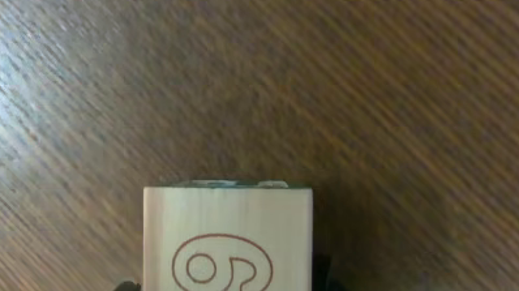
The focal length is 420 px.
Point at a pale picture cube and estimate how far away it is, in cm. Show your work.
Location: (226, 229)
Edges: (144, 271), (311, 272)
Size in pixels = sqrt((311 - 144)^2 + (272 - 271)^2) = 167 px
Real size: about 3.0 cm
Distance = focal length * real size / size in pixels = 420 * 3.0 / 167 = 7.5 cm
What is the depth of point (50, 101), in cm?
11.6
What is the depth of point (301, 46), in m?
0.103
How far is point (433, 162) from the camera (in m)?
0.097
